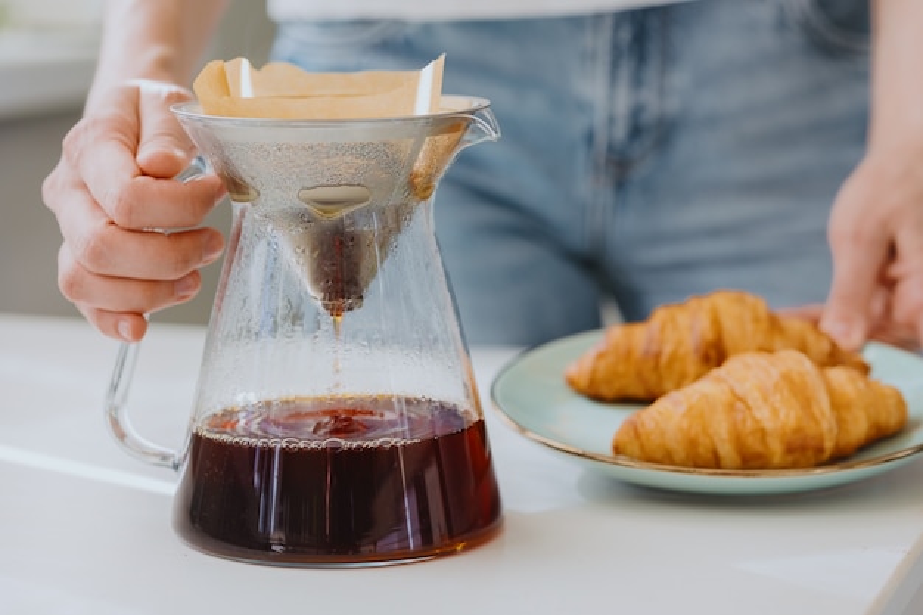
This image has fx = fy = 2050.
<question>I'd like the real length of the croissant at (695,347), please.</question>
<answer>12.8 cm</answer>
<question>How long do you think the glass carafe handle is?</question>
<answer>11.1 cm</answer>
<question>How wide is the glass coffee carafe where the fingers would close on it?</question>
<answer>11.5 cm</answer>
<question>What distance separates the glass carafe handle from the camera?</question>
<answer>75.9 cm</answer>
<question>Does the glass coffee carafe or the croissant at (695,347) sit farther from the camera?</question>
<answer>the croissant</answer>
